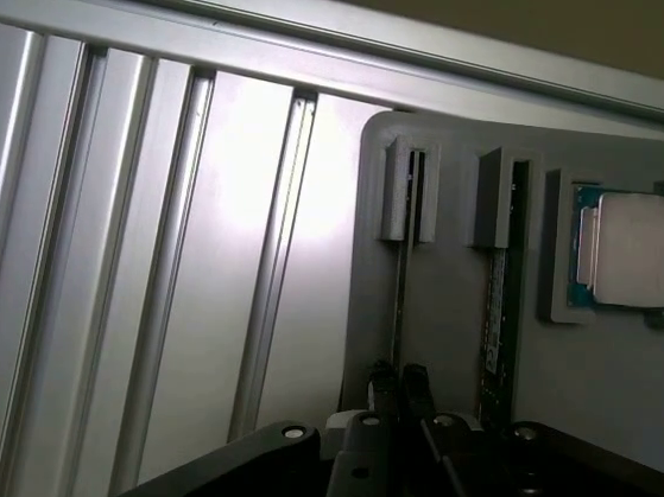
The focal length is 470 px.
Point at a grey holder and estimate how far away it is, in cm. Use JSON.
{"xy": [453, 332], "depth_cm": 17.9}
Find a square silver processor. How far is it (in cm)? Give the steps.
Position in the image: (639, 250)
Edges: (642, 308), (650, 194)
Size in pixels = √((650 - 642)² + (308 - 194)²) = 114 px
Physical size ≈ 4.3 cm
Distance = focal length · physical size / size in pixels = 470 · 4.3 / 114 = 17.7 cm
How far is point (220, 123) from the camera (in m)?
0.18
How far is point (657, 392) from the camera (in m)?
0.19
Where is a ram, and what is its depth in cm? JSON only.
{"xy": [402, 297], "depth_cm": 17.3}
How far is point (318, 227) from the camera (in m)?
0.18
